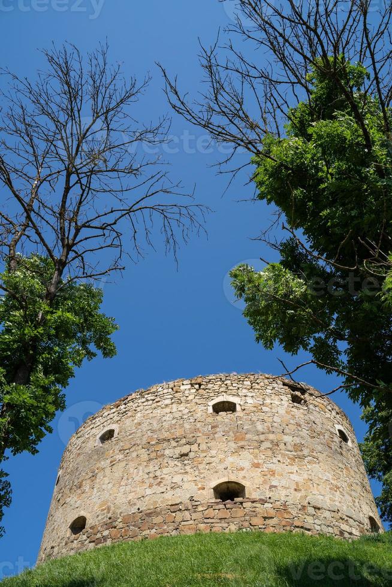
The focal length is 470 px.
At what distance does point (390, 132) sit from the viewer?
658cm

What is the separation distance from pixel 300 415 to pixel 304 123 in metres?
7.81

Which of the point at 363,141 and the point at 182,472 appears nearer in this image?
the point at 363,141

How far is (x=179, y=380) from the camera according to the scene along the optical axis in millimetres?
13648

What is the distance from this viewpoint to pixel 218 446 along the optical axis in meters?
11.6

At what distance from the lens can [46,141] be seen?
28.9 ft

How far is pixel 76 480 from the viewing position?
1280cm

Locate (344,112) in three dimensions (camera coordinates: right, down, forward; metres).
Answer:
(2.33, -2.84, 7.31)

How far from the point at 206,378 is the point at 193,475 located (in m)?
3.05

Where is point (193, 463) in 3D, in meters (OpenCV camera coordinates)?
(-0.05, 4.14, 11.34)

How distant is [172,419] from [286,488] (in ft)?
11.2

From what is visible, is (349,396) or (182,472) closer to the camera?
(349,396)

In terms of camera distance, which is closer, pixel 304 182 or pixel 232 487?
pixel 304 182

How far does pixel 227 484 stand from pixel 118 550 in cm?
290

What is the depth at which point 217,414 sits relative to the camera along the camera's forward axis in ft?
40.9

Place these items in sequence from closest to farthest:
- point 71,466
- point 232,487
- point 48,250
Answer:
point 48,250
point 232,487
point 71,466

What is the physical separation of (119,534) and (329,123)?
964cm

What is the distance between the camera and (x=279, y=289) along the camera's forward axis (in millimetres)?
7414

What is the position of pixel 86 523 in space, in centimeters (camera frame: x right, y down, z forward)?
(-270, 567, 1148)

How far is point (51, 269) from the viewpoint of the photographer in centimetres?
966

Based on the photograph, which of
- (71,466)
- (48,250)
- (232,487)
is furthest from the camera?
(71,466)

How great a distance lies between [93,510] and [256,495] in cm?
409

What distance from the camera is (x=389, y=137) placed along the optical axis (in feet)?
21.4
